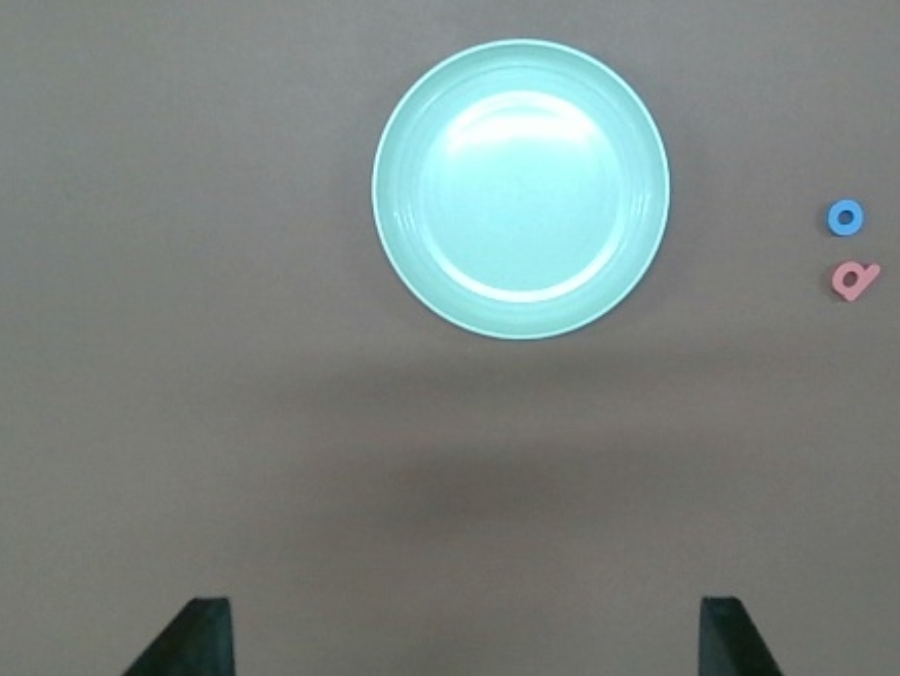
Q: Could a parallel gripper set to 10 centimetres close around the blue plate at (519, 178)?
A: No.
